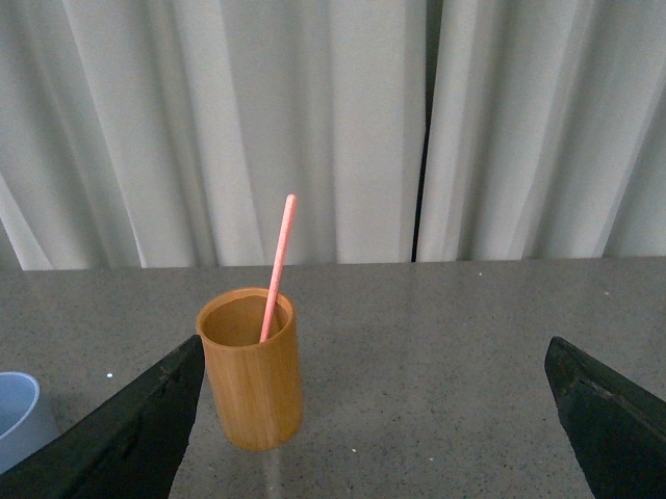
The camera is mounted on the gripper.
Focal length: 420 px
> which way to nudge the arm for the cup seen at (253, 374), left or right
left
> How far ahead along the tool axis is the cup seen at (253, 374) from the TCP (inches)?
6
